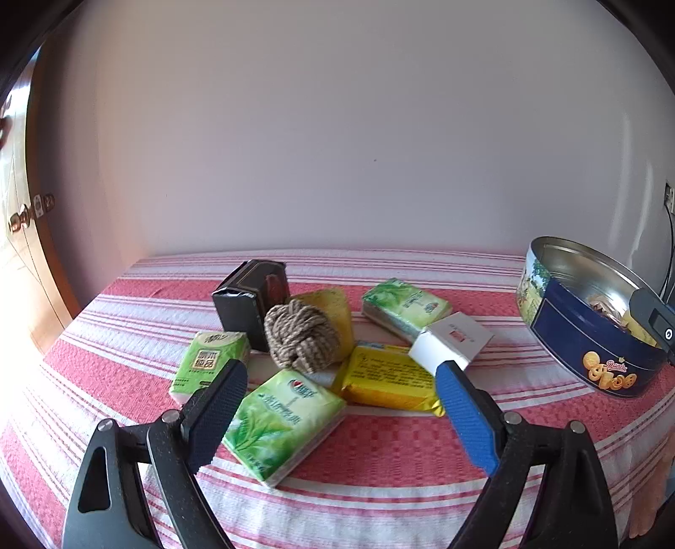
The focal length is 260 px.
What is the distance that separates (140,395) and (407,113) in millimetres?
426

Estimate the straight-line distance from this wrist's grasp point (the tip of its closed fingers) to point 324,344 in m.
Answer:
0.038

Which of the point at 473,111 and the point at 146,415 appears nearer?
the point at 146,415

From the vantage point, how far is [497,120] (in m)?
0.248

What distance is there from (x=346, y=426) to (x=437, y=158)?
1.064ft

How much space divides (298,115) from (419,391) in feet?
1.113

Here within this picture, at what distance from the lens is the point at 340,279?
330mm

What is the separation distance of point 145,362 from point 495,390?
1.066 ft

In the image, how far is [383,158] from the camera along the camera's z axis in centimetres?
30.6

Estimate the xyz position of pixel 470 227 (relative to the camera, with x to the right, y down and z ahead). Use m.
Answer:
(0.193, -0.092, 0.340)

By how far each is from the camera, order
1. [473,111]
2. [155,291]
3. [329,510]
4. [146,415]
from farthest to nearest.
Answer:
1. [155,291]
2. [473,111]
3. [146,415]
4. [329,510]

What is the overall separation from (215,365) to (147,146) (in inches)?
16.17

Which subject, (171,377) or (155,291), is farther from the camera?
(155,291)

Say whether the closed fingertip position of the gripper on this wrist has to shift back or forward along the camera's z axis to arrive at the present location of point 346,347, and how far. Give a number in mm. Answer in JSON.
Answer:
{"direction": "forward", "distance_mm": 62}

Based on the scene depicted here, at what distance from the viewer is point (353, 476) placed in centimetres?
12.8

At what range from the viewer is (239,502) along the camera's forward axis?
0.108 metres

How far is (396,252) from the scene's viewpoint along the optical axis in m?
0.376

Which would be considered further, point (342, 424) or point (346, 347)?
point (346, 347)

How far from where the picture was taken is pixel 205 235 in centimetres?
39.1

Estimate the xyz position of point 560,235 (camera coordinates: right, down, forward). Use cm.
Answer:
(37.7, -9.3, 31.7)

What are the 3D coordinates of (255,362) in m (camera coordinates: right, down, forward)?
(-0.072, 0.062, 0.211)

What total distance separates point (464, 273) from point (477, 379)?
193 mm

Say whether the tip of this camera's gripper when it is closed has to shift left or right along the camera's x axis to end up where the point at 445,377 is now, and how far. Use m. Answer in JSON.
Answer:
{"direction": "right", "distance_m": 0.045}

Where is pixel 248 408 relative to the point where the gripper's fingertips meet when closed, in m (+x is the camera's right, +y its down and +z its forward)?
(-0.055, 0.038, 0.011)

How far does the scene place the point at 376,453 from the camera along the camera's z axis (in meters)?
0.141

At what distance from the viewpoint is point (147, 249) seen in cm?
41.6

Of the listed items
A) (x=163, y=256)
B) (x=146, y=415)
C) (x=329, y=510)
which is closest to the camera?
(x=329, y=510)
